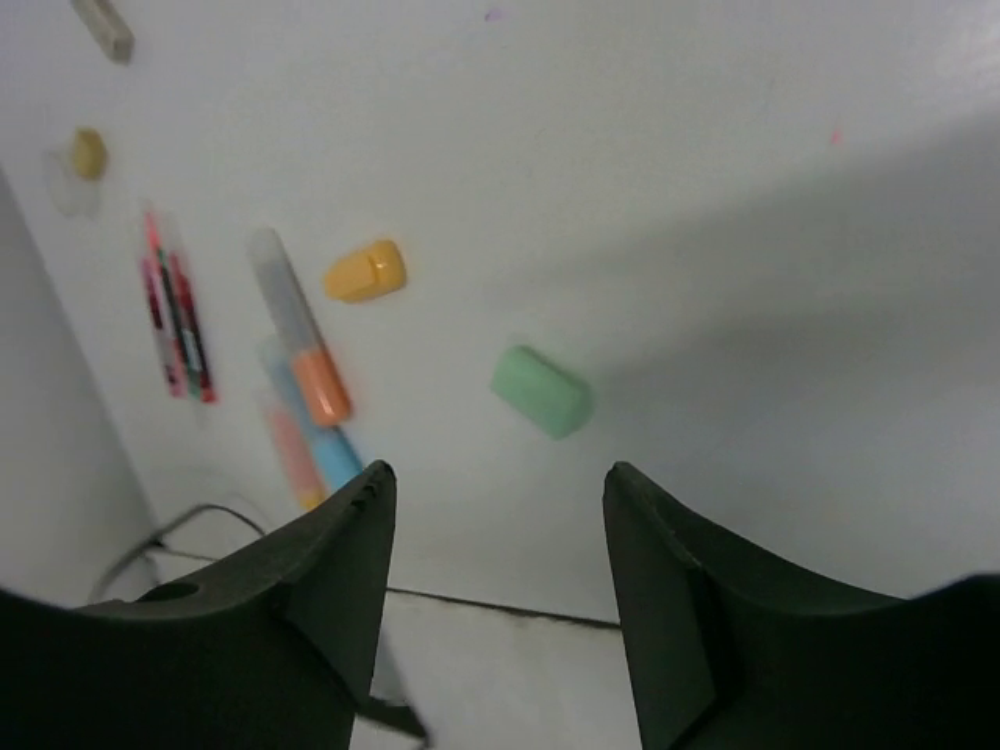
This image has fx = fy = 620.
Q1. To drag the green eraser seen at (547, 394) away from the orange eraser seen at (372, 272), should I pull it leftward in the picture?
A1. No

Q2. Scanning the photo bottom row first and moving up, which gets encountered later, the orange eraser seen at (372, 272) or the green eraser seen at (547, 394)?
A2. The orange eraser

